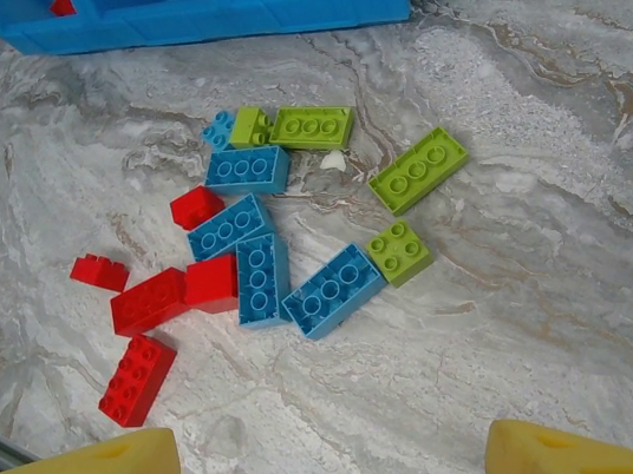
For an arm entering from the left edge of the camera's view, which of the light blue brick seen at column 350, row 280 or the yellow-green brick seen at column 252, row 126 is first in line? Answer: The yellow-green brick
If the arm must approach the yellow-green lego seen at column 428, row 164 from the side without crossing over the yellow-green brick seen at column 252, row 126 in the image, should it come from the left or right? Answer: Right
